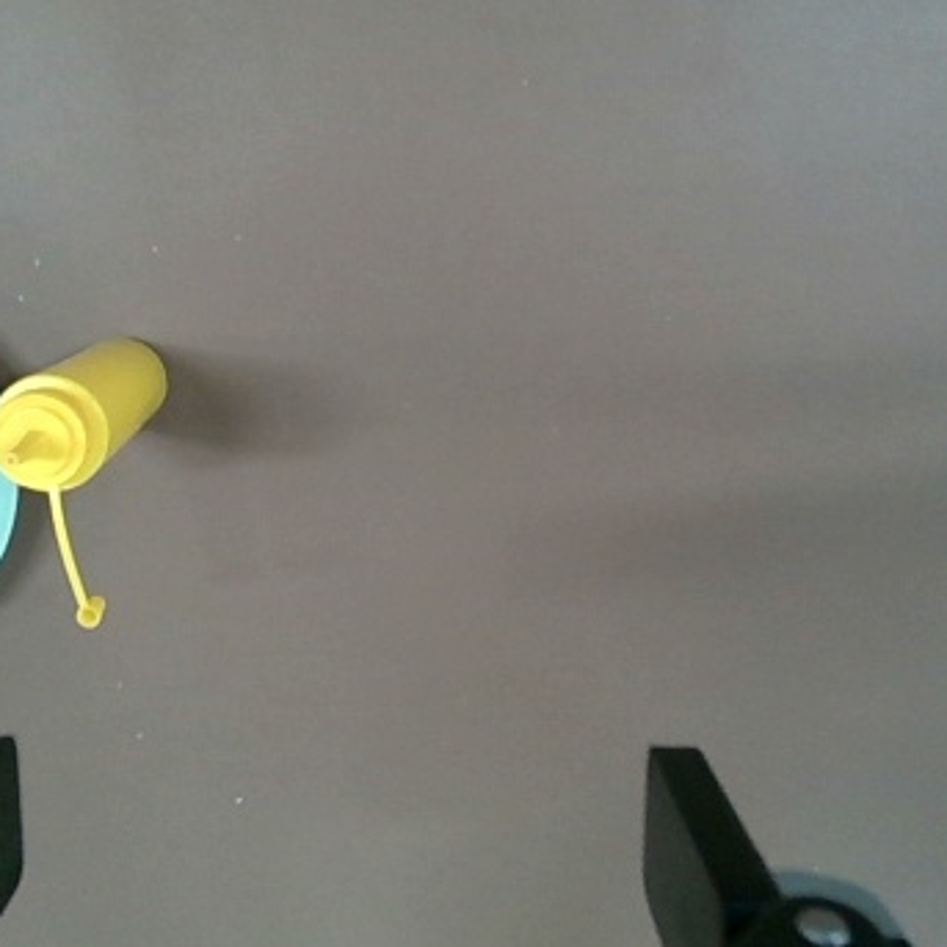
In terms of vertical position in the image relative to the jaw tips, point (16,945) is further down.
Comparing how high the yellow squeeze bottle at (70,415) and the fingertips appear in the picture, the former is higher.
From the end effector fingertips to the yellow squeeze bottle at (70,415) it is 0.29 meters.
